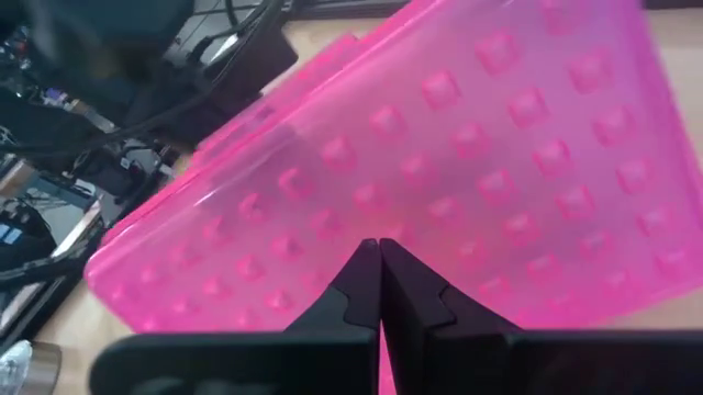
Q1. How distant is the surface at (234, 214) from the surface at (527, 263)?
A. 25 millimetres
B. 50 millimetres
C. 102 millimetres
A1. C

Q2. How distant is the surface at (405, 190) from the surface at (145, 109)?
A. 291 millimetres
B. 198 millimetres
A2. B

Q3. How distant is the surface at (618, 221) from the surface at (322, 148)?
A. 144 millimetres
B. 99 millimetres
A3. B

Q4. which of the surface at (319, 46) and the surface at (527, 263) does the camera see from farther away
A. the surface at (527, 263)
B. the surface at (319, 46)
A4. B

Q5. Estimate depth: the surface at (618, 221).
A. 57 millimetres
B. 229 millimetres
C. 114 millimetres
A5. C

Q6. Is the surface at (234, 214) further back in the scene than the surface at (145, 109)?
A. Yes
B. No
A6. B

Q7. Tell me the distance from the viewpoint to the surface at (322, 148).
A. 109 millimetres
B. 75 millimetres
A7. A

Q8. Give the depth of the surface at (405, 190) relative to the camera.
A. 167 millimetres
B. 244 millimetres
C. 114 millimetres
A8. C

